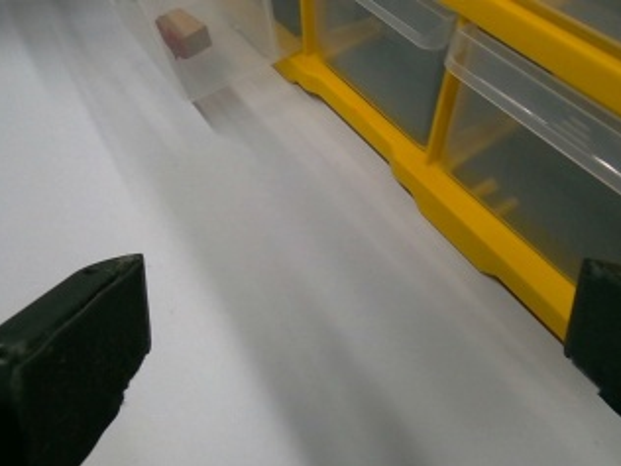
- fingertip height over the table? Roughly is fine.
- The drop is 10 cm.
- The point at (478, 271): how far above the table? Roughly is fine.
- Its height is 0 cm.
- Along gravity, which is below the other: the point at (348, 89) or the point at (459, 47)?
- The point at (348, 89) is lower.
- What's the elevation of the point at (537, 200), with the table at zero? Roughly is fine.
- Its height is 5 cm.
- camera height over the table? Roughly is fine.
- The camera is at 20 cm.
